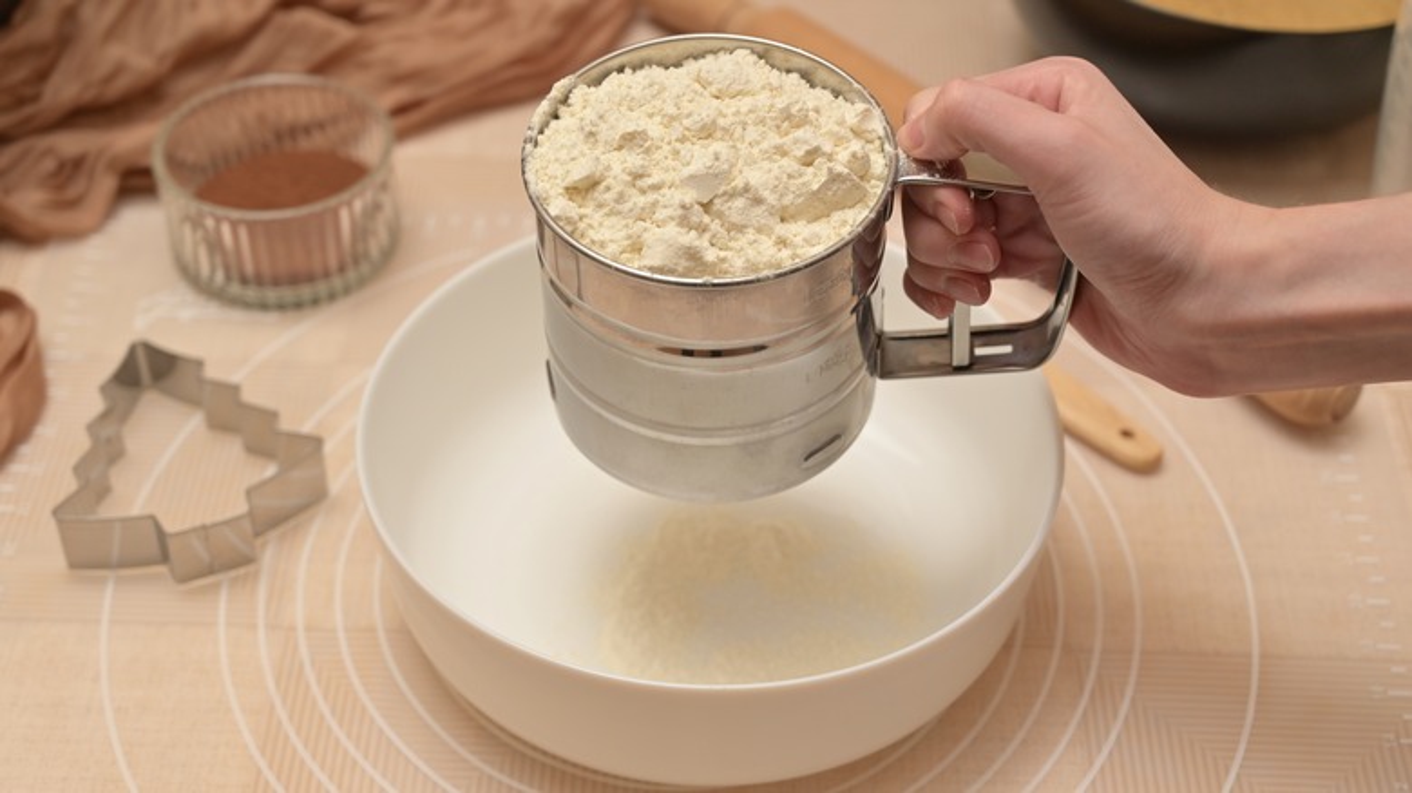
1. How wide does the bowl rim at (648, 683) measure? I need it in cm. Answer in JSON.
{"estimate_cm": 21.2}
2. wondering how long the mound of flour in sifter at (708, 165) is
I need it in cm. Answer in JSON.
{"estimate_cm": 10.3}
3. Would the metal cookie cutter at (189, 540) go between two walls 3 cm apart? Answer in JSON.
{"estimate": false}
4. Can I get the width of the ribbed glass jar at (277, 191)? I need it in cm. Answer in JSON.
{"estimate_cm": 9.2}
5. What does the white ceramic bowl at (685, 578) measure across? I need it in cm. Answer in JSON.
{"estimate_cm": 22.0}
